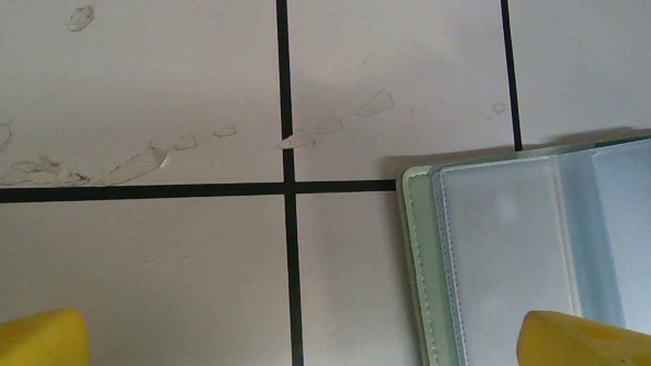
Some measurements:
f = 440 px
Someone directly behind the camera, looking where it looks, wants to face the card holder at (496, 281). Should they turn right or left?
right
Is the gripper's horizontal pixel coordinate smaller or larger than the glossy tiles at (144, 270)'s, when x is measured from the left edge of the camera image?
larger
